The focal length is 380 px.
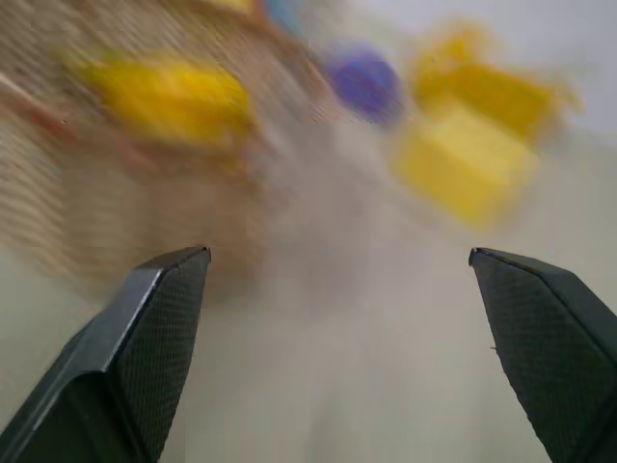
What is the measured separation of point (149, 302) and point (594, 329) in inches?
2.93

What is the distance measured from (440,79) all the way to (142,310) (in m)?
0.475

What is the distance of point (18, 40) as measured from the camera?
8.25 inches

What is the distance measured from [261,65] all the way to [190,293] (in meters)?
0.256

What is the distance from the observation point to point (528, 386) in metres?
0.076

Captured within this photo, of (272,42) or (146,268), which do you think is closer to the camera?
(146,268)

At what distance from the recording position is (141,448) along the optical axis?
6.3cm

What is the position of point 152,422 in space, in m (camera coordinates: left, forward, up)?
(0.026, 0.066, -0.034)

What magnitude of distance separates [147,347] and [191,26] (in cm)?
28.2

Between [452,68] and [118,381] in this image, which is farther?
[452,68]

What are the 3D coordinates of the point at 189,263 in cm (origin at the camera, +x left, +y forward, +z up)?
(2.6, 8.8, -0.8)

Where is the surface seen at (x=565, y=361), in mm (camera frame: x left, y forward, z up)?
(-45, 65, -23)

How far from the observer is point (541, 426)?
7.2 cm

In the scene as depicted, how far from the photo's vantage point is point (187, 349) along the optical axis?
84 mm

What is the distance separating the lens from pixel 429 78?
45.6 centimetres

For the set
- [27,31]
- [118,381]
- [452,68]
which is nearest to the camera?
[118,381]

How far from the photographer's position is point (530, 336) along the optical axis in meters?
0.075

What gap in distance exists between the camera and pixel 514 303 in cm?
8.2

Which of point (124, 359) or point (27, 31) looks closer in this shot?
point (124, 359)

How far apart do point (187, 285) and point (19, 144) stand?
113 millimetres

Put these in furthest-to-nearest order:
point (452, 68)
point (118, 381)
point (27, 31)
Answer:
1. point (452, 68)
2. point (27, 31)
3. point (118, 381)

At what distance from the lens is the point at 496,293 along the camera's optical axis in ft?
0.298
